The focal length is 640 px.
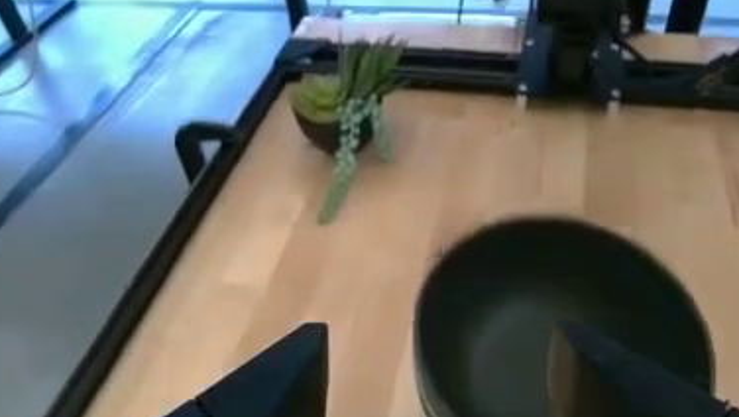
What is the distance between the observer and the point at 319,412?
0.095m

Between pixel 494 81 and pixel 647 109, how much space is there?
18.0 cm

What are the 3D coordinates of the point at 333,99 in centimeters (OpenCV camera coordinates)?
(-3.8, -11.4, 68.0)

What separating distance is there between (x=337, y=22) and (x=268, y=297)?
19.15 inches

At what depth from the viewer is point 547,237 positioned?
356mm

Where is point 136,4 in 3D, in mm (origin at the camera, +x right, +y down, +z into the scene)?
(-1089, -950, 3048)

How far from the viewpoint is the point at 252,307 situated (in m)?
0.570

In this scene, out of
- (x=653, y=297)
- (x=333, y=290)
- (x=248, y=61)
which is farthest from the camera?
(x=248, y=61)

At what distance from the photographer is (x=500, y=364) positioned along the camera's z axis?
35.8 cm

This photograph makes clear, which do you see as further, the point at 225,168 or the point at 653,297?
the point at 225,168

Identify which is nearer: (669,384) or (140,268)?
(669,384)

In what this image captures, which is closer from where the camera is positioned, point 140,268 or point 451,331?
point 451,331

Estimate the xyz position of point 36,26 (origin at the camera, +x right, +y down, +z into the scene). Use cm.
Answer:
(-151.6, -82.5, 296.2)

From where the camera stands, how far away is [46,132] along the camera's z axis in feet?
7.709

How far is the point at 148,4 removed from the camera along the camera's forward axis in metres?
3.039

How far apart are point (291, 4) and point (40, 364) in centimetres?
162.4

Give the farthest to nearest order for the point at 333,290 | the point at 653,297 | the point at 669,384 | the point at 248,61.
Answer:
1. the point at 248,61
2. the point at 333,290
3. the point at 653,297
4. the point at 669,384

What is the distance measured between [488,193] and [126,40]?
2.546 m

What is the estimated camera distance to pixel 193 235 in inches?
25.42

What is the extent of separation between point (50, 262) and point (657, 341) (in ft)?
6.105

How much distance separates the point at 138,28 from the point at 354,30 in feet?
7.542

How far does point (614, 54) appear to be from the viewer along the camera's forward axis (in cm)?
74.4

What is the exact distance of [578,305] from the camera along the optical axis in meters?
0.366
